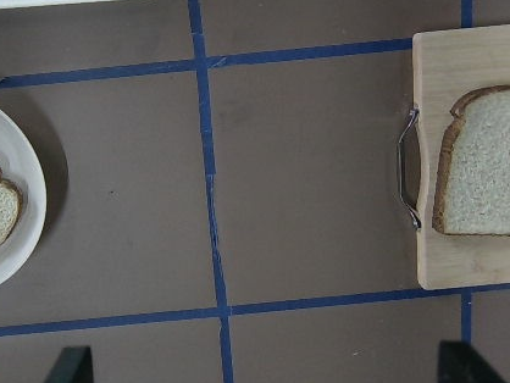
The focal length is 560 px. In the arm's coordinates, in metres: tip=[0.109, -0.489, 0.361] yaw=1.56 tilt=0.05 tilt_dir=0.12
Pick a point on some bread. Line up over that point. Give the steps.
Bread: pixel (503, 143)
Where the gripper would land: (231, 161)
Error right in the picture ≈ 0.238 m
Error up in the picture ≈ 0.017 m
Picture right, in the arm's axes = (cos(yaw), sin(yaw)) = (cos(1.56), sin(1.56)) = (0.011, 1.000)
Picture up, in the arm's axes = (-sin(yaw), cos(yaw)) = (-1.000, 0.011)
Move = error right · picture right + error up · picture up = 0.238 · (0.011, 1.000) + 0.017 · (-1.000, 0.011) = (-0.014, 0.238) m
Goal = tip + move = (0.109, -0.489) + (-0.014, 0.238) = (0.095, -0.251) m
Distance to move = √((-0.014)² + 0.238²) = 0.238 m
Lined up to begin with (within 0.02 m)? 0.238 ≥ 0.02, so no
